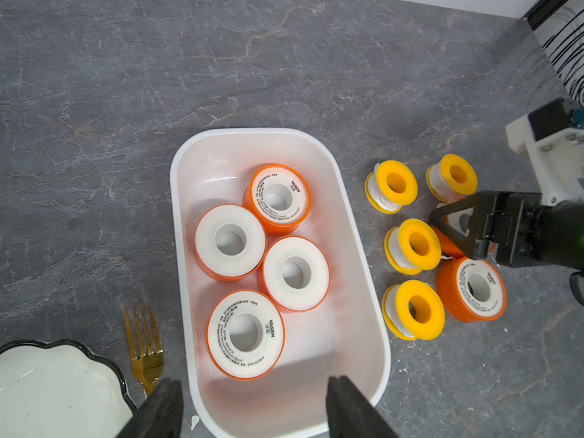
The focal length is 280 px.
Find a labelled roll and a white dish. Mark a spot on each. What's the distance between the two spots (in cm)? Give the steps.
Labelled roll: at (246, 323), depth ≈ 25.7 cm
White dish: at (266, 412), depth ≈ 23.8 cm
Offset in the image plane ≈ 6.7 cm
Depth offset = 25.7 − 23.8 = 1.9 cm
Distance = √(offset in the image plane² + depth offset²) = √(6.7² + 1.9²) = 7.0 cm
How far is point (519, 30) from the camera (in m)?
0.58
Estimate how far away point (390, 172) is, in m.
0.35
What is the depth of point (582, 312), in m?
0.38
